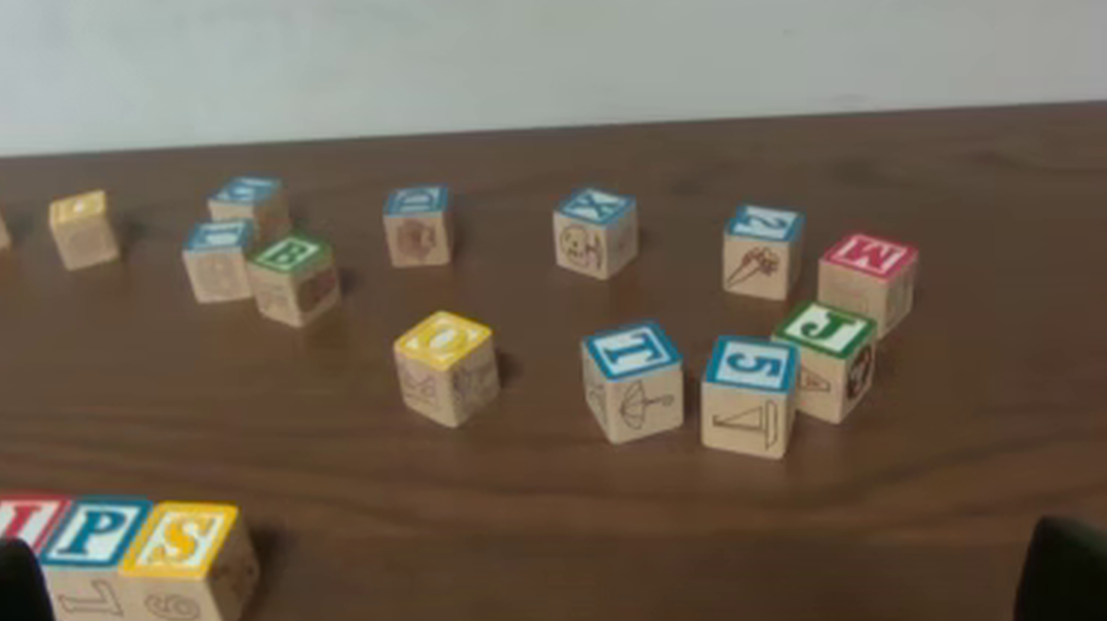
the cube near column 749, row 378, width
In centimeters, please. ~3.2 cm
